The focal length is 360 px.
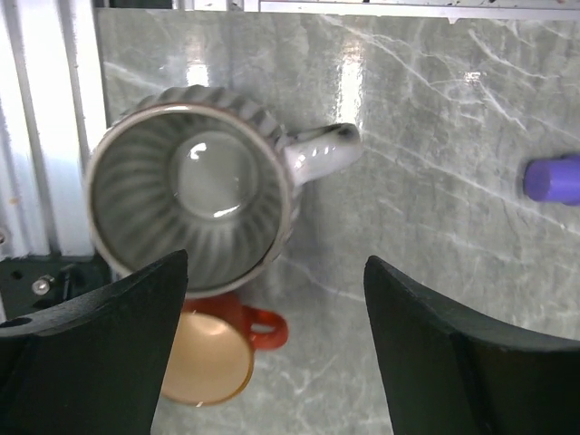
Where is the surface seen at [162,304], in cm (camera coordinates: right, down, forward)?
(-4.3, 2.9, 12.1)

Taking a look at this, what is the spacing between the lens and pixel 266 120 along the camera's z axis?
6.22 inches

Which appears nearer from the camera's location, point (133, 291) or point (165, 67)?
point (133, 291)

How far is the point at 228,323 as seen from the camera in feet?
0.626

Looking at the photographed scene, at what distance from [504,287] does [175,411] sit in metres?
0.264

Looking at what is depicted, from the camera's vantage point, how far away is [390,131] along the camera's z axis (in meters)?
0.216

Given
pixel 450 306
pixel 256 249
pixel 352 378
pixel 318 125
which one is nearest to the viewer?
pixel 450 306

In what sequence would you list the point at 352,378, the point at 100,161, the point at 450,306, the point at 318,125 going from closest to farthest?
1. the point at 450,306
2. the point at 100,161
3. the point at 318,125
4. the point at 352,378

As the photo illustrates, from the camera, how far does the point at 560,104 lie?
214mm

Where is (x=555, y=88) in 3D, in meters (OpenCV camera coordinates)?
(0.160, -0.079, 0.211)

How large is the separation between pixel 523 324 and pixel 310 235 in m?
0.175

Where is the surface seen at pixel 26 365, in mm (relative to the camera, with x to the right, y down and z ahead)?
(-44, 25, 59)

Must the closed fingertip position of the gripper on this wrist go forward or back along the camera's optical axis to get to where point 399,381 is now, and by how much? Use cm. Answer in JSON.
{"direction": "back", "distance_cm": 4.8}

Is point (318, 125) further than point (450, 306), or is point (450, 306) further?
point (318, 125)

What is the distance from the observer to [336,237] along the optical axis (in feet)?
0.774

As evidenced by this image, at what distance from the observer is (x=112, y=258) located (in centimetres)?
15.5

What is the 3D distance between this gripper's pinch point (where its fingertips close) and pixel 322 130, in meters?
0.063

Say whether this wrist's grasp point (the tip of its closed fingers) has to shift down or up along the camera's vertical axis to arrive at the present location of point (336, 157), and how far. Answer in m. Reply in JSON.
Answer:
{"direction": "up", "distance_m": 0.045}

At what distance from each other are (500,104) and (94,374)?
0.794 feet

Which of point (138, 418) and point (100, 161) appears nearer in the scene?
point (138, 418)

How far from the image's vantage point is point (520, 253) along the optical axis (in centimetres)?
24.2

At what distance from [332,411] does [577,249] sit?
214mm

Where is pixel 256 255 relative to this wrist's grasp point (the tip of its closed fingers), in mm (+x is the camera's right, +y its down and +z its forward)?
(-11, 0, 31)

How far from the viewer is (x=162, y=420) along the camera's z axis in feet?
0.913

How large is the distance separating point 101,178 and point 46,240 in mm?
115

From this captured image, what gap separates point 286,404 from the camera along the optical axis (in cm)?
27.6

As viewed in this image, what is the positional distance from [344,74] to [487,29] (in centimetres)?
8.4
